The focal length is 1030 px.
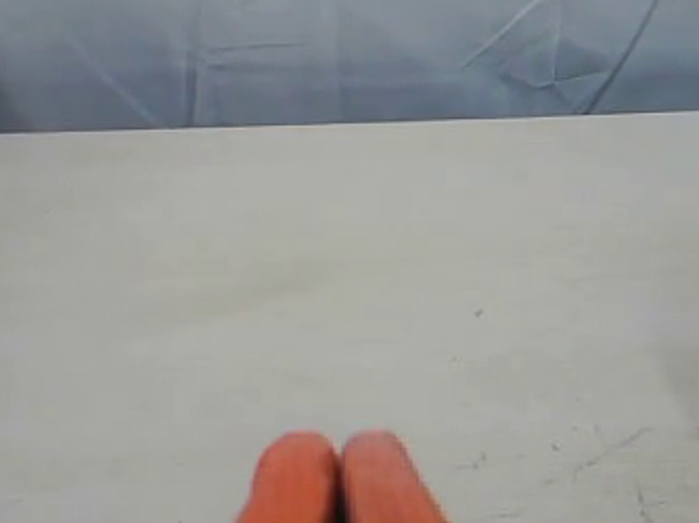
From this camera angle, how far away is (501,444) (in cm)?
41.7

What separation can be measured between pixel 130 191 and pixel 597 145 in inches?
11.71

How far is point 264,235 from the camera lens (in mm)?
574

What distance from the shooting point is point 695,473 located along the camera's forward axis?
15.79 inches

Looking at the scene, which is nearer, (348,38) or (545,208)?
(545,208)

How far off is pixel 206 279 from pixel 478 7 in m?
0.31

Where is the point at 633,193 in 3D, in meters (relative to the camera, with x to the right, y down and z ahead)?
(0.165, -0.040, 0.605)

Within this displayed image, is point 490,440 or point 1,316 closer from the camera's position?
point 490,440

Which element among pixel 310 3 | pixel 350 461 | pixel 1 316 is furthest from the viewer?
pixel 310 3

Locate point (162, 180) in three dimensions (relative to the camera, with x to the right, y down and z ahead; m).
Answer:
(-0.117, -0.050, 0.639)

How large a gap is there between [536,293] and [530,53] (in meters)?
0.28

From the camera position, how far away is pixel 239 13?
28.18 inches

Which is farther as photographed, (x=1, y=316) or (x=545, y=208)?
(x=545, y=208)

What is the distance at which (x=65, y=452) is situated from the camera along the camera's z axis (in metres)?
0.42

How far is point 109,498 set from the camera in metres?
0.40

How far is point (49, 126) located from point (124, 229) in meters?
0.21

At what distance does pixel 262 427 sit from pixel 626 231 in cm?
24.7

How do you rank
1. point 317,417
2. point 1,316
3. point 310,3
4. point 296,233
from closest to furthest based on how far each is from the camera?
point 317,417, point 1,316, point 296,233, point 310,3

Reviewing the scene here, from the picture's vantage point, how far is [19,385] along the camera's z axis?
460 millimetres

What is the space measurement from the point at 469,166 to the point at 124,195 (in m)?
0.21

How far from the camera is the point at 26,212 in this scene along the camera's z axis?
0.61 m

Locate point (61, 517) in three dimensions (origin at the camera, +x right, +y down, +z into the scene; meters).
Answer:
(-0.108, 0.096, 0.389)

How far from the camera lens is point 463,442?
419 mm
